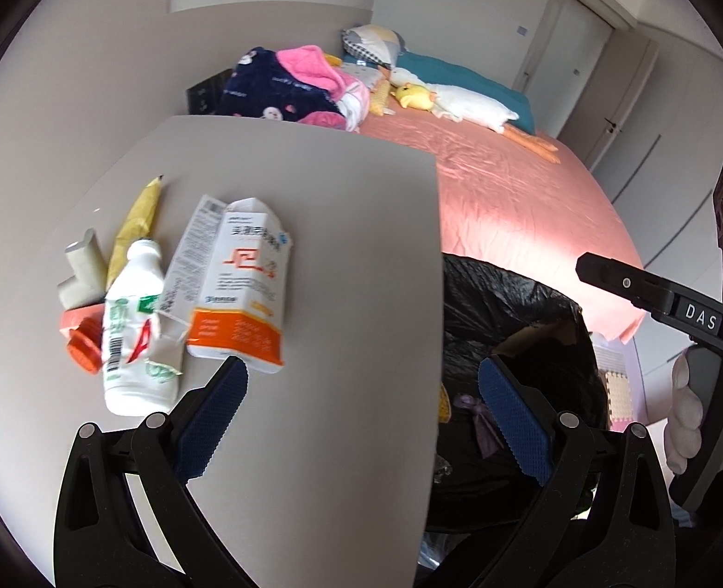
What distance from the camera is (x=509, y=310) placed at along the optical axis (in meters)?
0.446

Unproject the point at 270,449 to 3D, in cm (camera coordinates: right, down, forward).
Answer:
(-6.1, 10.4, 16.3)

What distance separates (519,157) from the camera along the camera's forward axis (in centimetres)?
116.9

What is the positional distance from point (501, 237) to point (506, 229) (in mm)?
31

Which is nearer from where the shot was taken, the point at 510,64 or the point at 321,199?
the point at 321,199

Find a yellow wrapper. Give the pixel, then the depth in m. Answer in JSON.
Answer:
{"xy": [139, 218], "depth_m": 0.208}

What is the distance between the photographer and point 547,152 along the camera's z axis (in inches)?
48.75

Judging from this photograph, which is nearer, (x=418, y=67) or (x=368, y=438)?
(x=368, y=438)

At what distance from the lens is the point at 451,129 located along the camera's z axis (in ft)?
3.776

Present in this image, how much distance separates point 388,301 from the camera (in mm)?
243

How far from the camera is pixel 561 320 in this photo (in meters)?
0.422

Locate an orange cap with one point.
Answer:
(83,350)

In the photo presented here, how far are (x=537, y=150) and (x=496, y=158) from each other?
1.561 feet

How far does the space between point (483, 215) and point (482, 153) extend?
0.469 meters

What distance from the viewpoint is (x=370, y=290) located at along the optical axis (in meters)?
0.246

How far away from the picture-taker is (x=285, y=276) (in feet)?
0.704

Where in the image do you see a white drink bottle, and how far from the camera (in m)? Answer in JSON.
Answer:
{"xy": [132, 329], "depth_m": 0.151}

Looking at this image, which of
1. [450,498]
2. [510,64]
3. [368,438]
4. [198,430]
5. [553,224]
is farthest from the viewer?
[510,64]

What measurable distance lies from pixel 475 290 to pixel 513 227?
56.1cm

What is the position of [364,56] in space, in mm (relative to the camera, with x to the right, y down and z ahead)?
(15, -1428, 1277)
